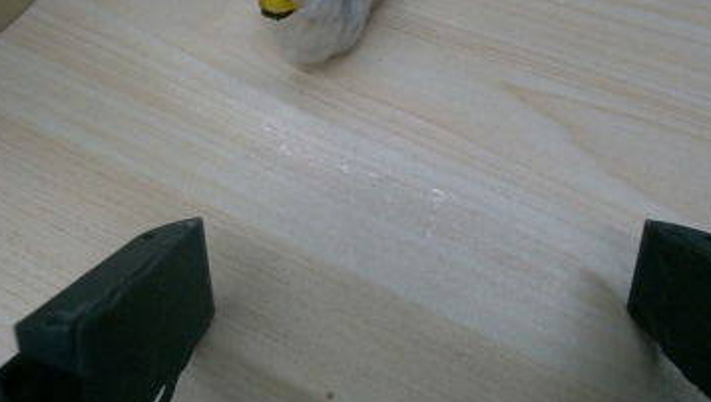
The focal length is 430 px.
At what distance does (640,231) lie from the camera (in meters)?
0.101

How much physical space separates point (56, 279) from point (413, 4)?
0.127 meters

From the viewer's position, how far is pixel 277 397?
0.089m

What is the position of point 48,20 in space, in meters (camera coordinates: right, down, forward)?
(-0.100, -0.059, 0.147)

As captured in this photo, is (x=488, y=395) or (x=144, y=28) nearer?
(x=488, y=395)

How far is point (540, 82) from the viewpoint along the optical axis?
0.405 feet

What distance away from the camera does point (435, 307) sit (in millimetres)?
96

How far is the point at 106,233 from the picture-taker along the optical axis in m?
0.109

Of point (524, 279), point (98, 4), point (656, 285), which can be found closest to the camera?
point (656, 285)

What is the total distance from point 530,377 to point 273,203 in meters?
0.071

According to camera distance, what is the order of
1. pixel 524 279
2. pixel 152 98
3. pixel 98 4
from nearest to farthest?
pixel 524 279, pixel 152 98, pixel 98 4

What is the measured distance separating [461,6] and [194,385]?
13.2 cm

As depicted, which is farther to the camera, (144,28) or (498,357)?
(144,28)

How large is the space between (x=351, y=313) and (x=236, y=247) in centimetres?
3.2

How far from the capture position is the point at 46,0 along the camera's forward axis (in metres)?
0.151

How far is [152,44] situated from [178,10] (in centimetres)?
1.6

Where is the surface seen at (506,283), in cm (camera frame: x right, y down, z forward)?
(3.5, 1.9, 9.7)

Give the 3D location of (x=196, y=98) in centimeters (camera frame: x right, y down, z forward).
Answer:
(-4.6, -3.0, 12.8)

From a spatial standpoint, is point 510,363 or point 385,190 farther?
point 385,190

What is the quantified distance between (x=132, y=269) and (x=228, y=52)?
0.091m

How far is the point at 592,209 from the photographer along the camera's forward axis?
104 millimetres

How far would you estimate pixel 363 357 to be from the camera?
92mm

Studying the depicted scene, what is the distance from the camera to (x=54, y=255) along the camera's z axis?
10.7 cm
